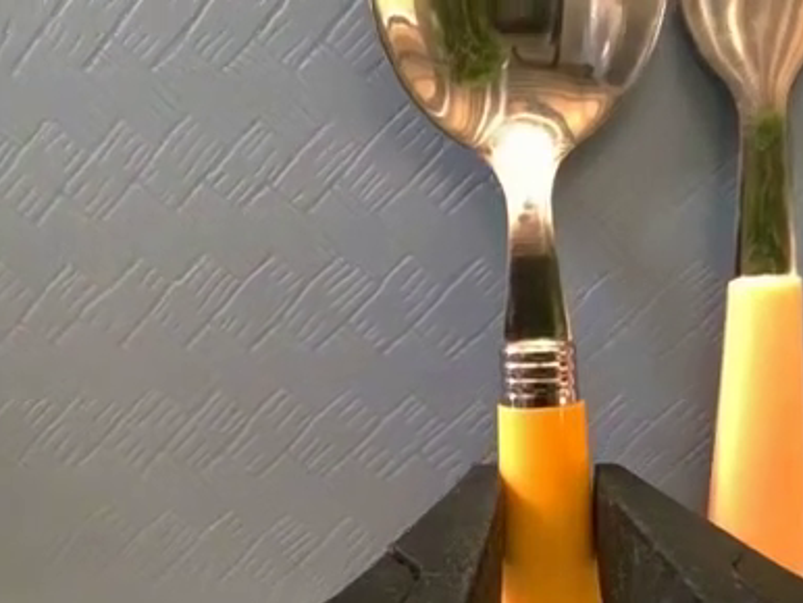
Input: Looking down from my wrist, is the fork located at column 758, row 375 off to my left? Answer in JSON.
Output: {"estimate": false}
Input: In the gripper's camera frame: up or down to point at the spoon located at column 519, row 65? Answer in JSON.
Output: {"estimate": "up"}
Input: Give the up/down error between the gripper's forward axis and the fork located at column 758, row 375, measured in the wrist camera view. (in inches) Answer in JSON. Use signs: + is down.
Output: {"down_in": -0.7}
